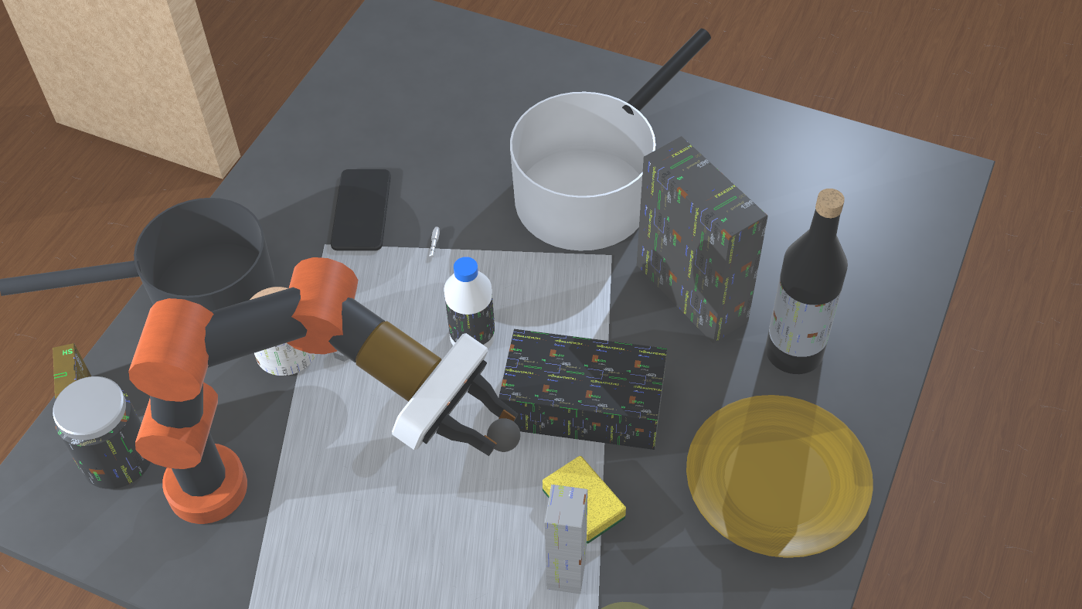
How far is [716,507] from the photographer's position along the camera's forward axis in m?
1.569

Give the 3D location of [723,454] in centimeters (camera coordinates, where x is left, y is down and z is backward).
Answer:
(-22.7, 18.5, -162.0)

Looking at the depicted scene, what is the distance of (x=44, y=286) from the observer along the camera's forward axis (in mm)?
1669

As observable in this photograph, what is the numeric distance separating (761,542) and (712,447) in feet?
0.455

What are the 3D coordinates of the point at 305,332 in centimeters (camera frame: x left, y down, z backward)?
(25.7, 3.1, -142.6)

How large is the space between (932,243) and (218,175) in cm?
154.5

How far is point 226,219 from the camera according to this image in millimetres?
1799

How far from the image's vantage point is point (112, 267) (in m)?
1.696

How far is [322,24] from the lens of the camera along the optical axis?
3042 millimetres

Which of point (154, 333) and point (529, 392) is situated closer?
point (154, 333)

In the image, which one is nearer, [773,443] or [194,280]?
[773,443]

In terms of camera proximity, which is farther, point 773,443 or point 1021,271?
point 1021,271

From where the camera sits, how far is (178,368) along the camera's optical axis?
1315 mm

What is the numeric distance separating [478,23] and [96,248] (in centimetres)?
101.8

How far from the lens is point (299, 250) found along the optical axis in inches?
72.31

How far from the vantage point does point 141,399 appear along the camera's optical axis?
66.57 inches

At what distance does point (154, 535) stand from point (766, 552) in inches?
28.76
